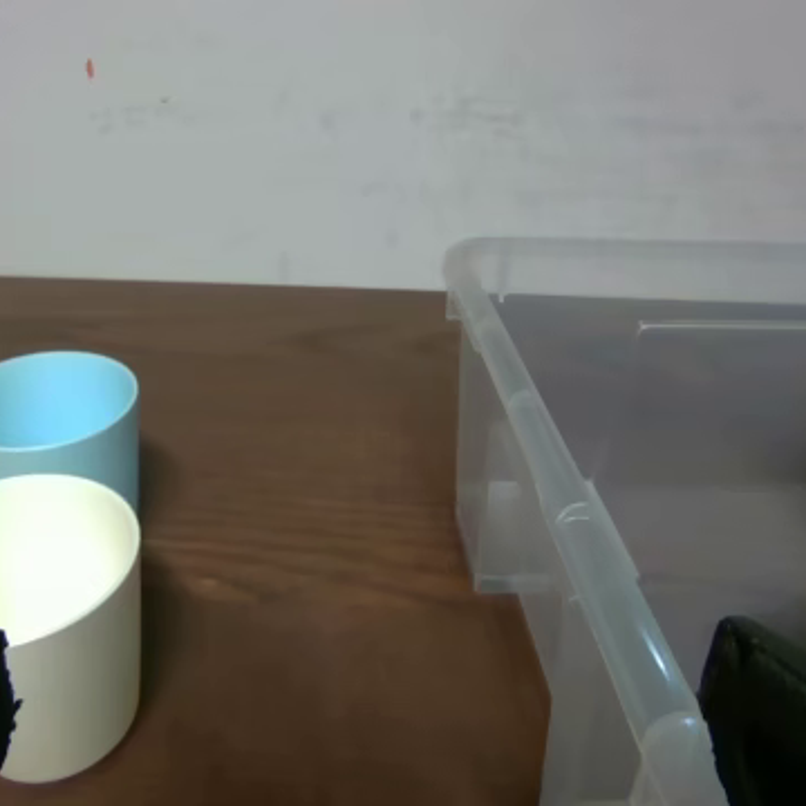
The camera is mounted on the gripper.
**Question:** Would you need to subtract from the container at (x=683, y=368)'s x-coordinate to reach the centre's x? Return JSON.
**Answer:** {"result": "yes"}

**Question:** Sorting the image centre and the container at (x=683, y=368) by x descending, which comes first, the centre or the object? Return JSON.
**Answer:** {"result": "the object"}

